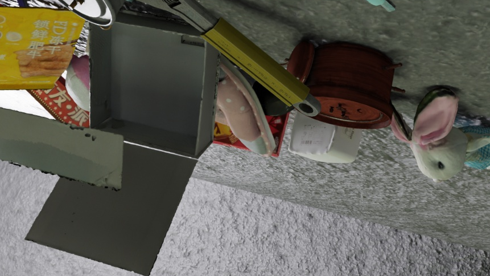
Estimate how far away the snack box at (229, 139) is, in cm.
95.7
